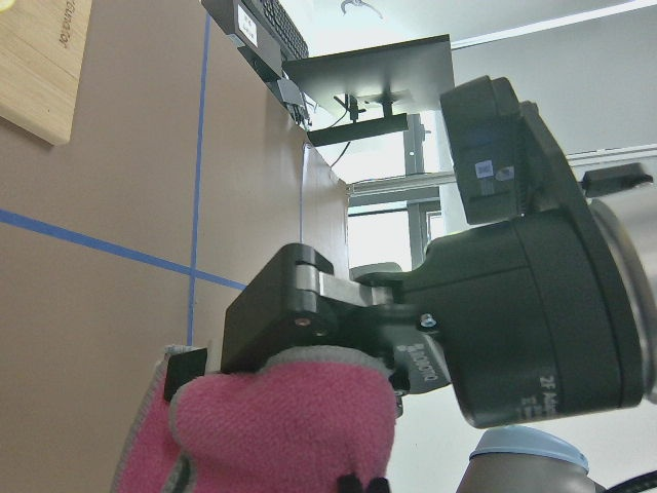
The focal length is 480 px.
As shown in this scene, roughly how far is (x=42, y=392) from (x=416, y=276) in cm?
36.8

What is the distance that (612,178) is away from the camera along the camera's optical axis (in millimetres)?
184

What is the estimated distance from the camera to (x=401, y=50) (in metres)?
0.874

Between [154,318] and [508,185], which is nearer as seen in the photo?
[508,185]

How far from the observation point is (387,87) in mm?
1043

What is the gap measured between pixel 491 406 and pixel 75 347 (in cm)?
39.3

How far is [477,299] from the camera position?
152 mm

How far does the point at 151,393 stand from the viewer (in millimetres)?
183

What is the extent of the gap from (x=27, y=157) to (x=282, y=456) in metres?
0.379

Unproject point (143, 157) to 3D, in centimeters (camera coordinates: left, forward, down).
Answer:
(21.1, 54.2, -10.4)

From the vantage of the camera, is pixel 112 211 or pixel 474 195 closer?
pixel 474 195

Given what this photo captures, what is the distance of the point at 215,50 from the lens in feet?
2.390

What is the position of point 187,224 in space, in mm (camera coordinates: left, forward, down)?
(182, 614, -32)

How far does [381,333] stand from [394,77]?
927 millimetres

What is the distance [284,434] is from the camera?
0.443 ft

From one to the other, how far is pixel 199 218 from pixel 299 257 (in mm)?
526

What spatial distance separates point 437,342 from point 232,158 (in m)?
0.646

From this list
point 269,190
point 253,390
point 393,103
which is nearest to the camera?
point 253,390

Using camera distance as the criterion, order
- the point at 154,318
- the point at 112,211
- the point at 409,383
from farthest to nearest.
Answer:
1. the point at 154,318
2. the point at 112,211
3. the point at 409,383

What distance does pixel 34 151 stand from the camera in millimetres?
405

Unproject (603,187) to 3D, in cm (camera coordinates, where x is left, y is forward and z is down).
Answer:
(-10.6, 18.4, -2.4)

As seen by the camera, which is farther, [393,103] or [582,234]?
[393,103]

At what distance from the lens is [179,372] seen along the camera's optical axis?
182mm
